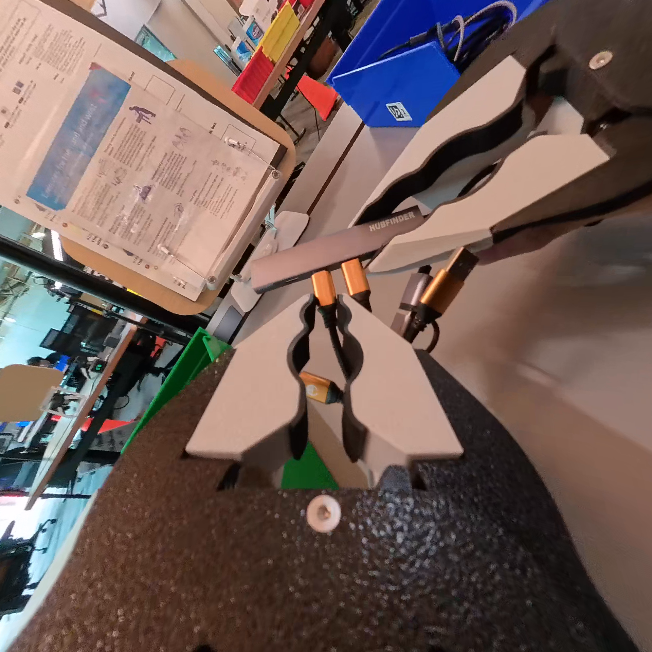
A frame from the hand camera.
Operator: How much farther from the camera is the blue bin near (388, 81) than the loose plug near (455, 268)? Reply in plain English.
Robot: Measured from the camera, the blue bin near (388, 81) sits behind the loose plug near (455, 268) by 21 cm.
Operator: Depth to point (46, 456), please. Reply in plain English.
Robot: The camera is separated from point (46, 456) by 178 cm.
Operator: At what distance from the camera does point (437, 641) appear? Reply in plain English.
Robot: The depth of point (437, 641) is 4 cm.
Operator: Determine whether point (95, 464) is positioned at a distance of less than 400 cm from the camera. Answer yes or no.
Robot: yes
